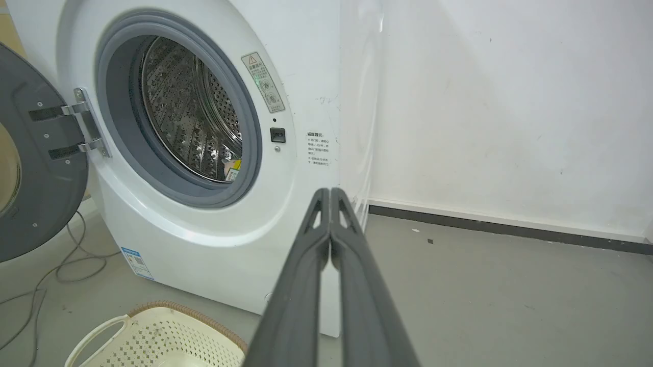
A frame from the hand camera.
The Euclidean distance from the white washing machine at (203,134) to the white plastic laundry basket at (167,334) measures 47 cm.
